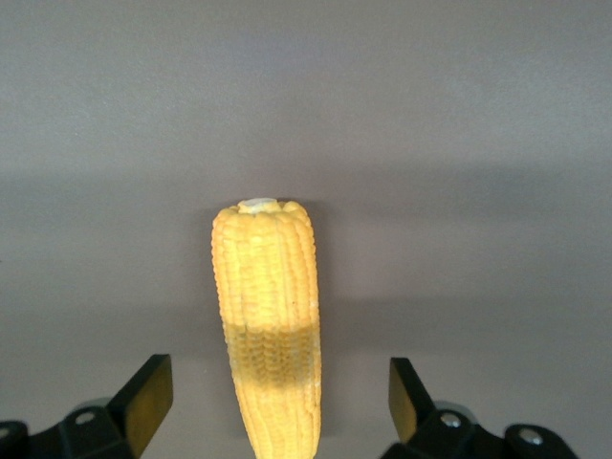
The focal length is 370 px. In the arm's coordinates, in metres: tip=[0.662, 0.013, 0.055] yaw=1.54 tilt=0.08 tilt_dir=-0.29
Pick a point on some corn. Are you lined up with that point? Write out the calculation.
Corn: at (264, 265)
Spot straight below the gripper: (286, 348)
Offset right in the picture ≈ -0.009 m
Offset up in the picture ≈ 0.043 m
Picture right, in the arm's axes = (cos(yaw), sin(yaw)) = (cos(1.54), sin(1.54)) = (0.031, 1.000)
Picture up, in the arm's axes = (-sin(yaw), cos(yaw)) = (-1.000, 0.031)
Move = offset right × picture right + offset up × picture up = -0.009 × (0.031, 1.000) + 0.043 × (-1.000, 0.031) = (-0.043, -0.008) m
Goal = tip + move = (0.662, 0.013) + (-0.043, -0.008) = (0.619, 0.005) m
Length of the move = √((-0.043)² + (-0.008)²) = 0.044 m
Lined up (within 0.02 m)? 0.044 ≥ 0.02, so no
